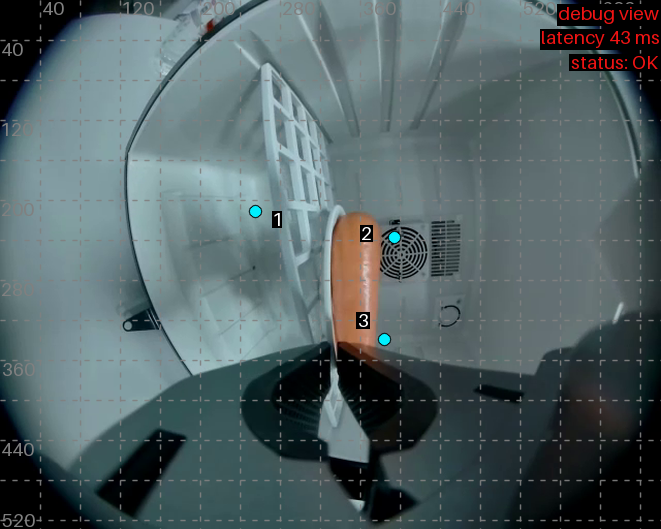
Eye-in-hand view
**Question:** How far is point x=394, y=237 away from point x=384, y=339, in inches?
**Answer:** Just about 7.9 inches.

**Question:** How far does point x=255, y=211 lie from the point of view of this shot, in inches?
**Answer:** I'd say 10.6 inches.

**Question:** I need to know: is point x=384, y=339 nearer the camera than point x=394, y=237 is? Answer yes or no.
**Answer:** No.

